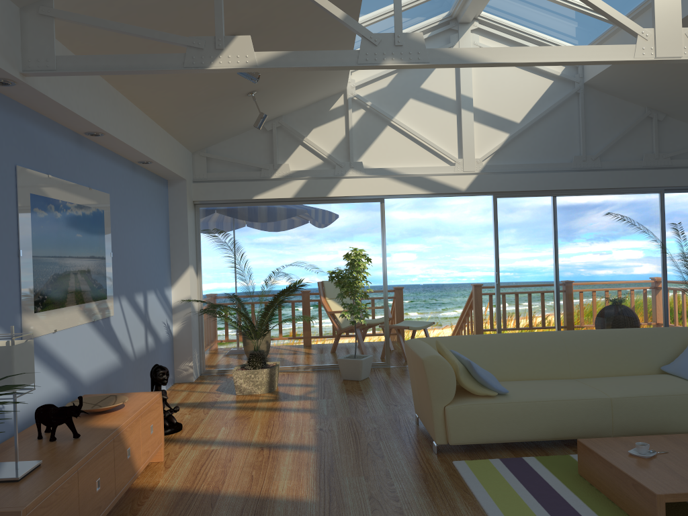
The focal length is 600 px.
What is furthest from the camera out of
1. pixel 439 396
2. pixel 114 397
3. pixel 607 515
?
pixel 439 396

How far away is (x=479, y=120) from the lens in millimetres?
7020

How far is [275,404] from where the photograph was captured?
533 cm

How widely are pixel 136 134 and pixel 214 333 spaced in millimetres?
2878

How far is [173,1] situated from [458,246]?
35.5 ft

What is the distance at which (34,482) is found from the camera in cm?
234

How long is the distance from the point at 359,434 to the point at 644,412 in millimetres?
1923

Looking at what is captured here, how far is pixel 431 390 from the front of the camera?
3.84m

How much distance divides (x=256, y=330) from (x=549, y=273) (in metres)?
3.51

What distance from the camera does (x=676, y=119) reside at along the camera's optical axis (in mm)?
7118

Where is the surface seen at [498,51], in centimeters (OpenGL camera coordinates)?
(77, 103, -298)

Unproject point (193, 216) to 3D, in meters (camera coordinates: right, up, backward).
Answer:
(-1.71, 0.48, -6.80)

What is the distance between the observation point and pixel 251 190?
268 inches

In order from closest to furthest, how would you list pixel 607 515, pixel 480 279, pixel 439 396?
pixel 607 515
pixel 439 396
pixel 480 279

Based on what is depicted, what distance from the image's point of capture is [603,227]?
706 cm

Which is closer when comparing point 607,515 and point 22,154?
point 607,515

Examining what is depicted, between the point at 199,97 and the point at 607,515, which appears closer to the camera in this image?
the point at 607,515

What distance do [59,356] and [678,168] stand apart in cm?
692

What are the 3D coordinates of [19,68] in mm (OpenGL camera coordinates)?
(-1550, 906, -2844)

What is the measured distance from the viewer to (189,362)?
647 centimetres

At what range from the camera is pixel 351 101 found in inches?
274

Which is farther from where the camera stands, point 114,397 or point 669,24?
point 114,397

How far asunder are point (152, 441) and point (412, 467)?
1.61 m
